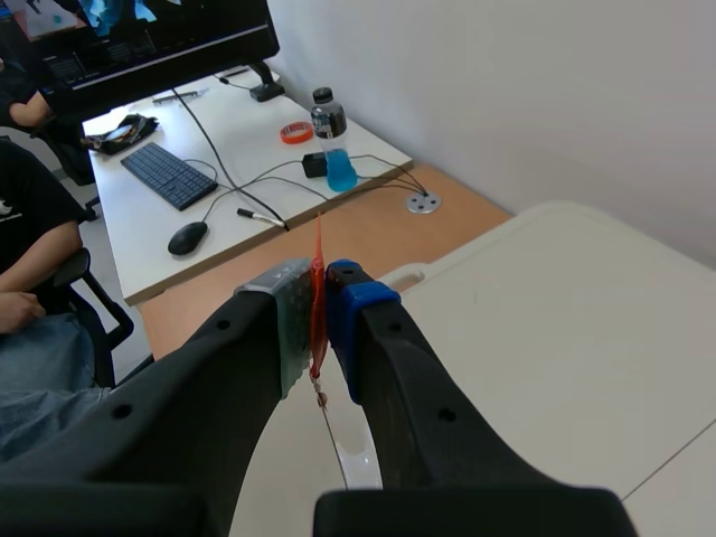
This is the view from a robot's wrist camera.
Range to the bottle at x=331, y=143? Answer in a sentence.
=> The camera sees the bottle at x=331, y=143 at a depth of 94.4 centimeters.
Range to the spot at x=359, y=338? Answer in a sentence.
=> The camera sees the spot at x=359, y=338 at a depth of 10.1 centimeters.
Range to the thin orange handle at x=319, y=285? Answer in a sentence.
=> The camera sees the thin orange handle at x=319, y=285 at a depth of 12.3 centimeters.
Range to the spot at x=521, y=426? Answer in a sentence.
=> The camera sees the spot at x=521, y=426 at a depth of 35.0 centimeters.
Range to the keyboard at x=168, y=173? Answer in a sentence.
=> The camera sees the keyboard at x=168, y=173 at a depth of 117.3 centimeters.
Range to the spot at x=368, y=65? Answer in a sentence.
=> The camera sees the spot at x=368, y=65 at a depth of 105.4 centimeters.
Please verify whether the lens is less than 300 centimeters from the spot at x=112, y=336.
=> Yes.
